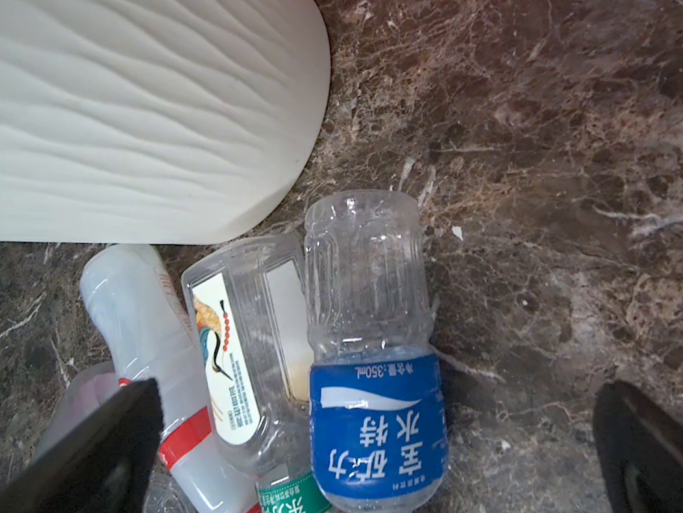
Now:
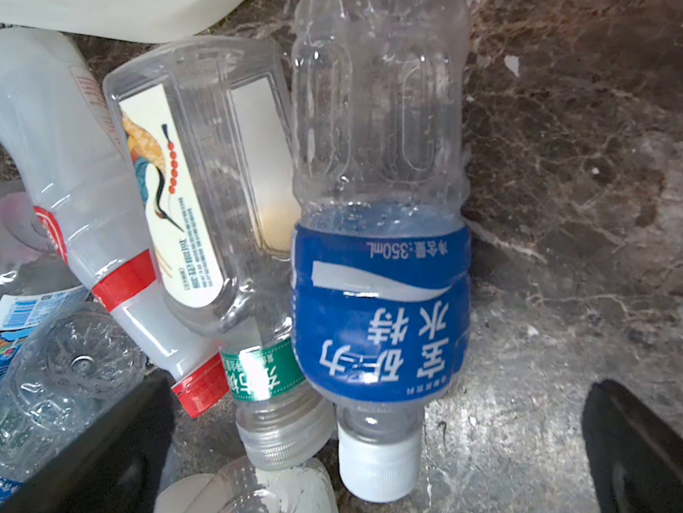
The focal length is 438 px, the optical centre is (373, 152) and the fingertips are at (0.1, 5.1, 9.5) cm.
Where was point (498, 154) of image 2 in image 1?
[458, 298]
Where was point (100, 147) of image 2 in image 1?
[172, 326]
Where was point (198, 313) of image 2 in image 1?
[241, 450]
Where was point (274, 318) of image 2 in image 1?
[300, 457]
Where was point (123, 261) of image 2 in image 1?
[184, 419]
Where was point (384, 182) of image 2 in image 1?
[364, 322]
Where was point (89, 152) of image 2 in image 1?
[164, 331]
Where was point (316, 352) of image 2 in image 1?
[326, 462]
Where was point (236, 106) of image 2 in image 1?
[270, 285]
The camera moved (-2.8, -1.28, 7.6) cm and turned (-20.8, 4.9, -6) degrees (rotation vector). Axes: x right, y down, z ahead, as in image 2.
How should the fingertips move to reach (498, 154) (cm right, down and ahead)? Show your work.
In image 1: (458, 298)
Lens distortion: small
Corrected for the turn = (458, 298) rotated by (20.8, -4.9, 6) degrees = (409, 139)
Shift in x = 409 − 498 = -89 px
Pixels from centre = 409 − 373 = 36 px
Depth = (focal length × move right − pixels from centre × move ahead) / shift = (438 × (-2.8) − 36 × 7.6) / (-89) = (-1226.4 − 273.6) / (-89) = -1500 / (-89) = 16.9 cm
Right of the camera = (x − centre x) × depth / focal length = (498 − 373) × 16.9 / 438 = 4.8 cm
Down from the camera = (y − centre y) × depth / focal length = (154 − 152) × 16.9 / 438 = 0.1 cm
From the fingertips = (right, down, depth) − fingertips = (4.8, 0.1, 16.9) − (0.1, 5.1, 9.5) = (4.7, -5.0, 7.4) cm
Is that point where the fingertips would close? no
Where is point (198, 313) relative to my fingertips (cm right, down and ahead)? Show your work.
In image 1: (241, 450)
Lens distortion: small, but non-square pixels can throw off triangulation
Depth by eye ≈ 16.5 cm
Right of the camera ≈ -6.6 cm
Down from the camera ≈ 5.7 cm
From the fingertips = (right, down, depth) − fingertips = (-6.6, 5.7, 16.5) − (0.1, 5.1, 9.5) = (-6.7, 0.6, 7.0) cm
Is that point where the fingertips would close? no
